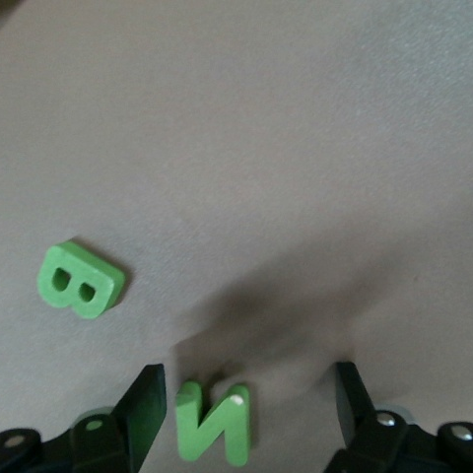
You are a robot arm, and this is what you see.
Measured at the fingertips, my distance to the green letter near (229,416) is 1.8 cm.
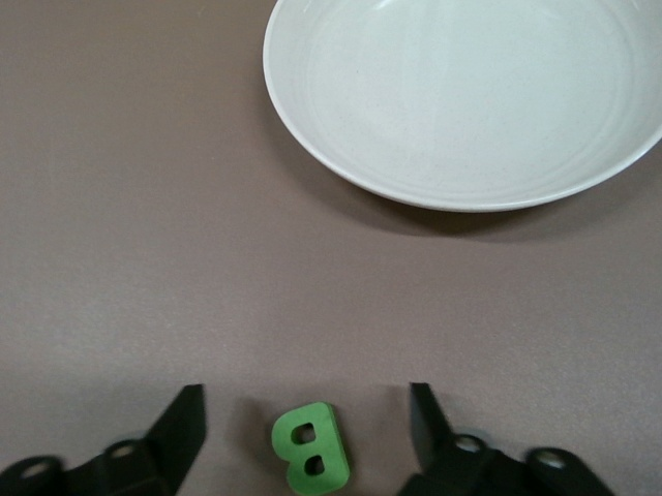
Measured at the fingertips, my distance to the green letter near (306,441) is 1.8 cm.
